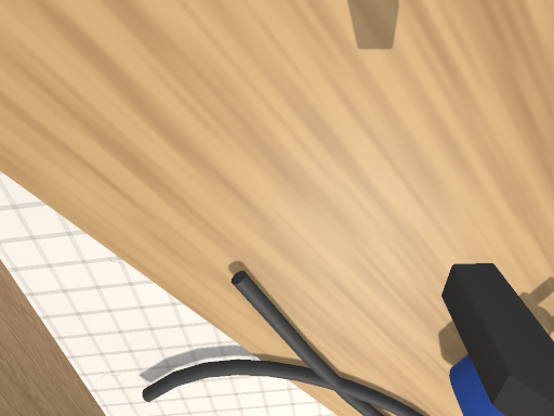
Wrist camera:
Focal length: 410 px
Prompt: Need depth of pixel (377, 44) from the camera.
Response: 10.8 cm

Prompt: Need depth of pixel (492, 239) from the camera.
Response: 14.6 cm

Prompt: Need depth of pixel (269, 172) from the camera.
Response: 12.9 cm

Prompt: Need depth of pixel (94, 233) from the camera.
Response: 14.1 cm

